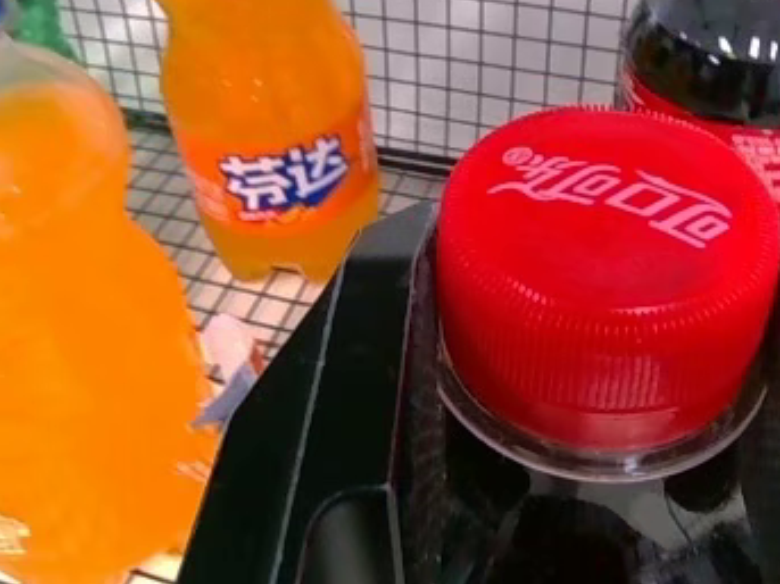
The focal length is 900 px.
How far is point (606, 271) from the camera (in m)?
0.072
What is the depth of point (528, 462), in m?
0.077
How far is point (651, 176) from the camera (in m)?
0.085
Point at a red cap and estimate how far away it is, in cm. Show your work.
Position in the image: (610, 242)
Edge pixels: (438, 263), (771, 298)
Size in pixels = sqrt((771 - 438)^2 + (298 - 263)^2) = 335 px
True size ≈ 2.8 cm
Depth = focal length * true size / size in pixels = 900 * 2.8 / 335 = 7.5 cm
